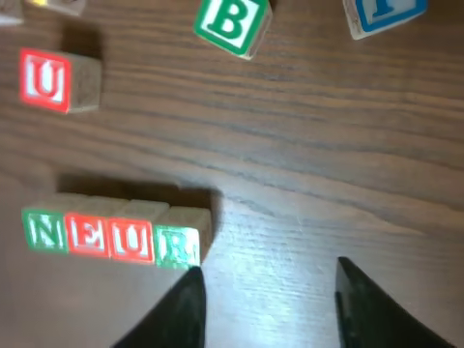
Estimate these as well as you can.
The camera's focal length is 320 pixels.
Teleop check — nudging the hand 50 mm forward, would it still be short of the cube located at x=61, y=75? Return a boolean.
True

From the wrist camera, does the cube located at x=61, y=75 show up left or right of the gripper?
Left.

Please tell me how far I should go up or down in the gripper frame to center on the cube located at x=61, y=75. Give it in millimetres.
Up: 48 mm.

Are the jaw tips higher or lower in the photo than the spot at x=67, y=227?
Lower.

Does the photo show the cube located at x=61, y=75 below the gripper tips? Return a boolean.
False.

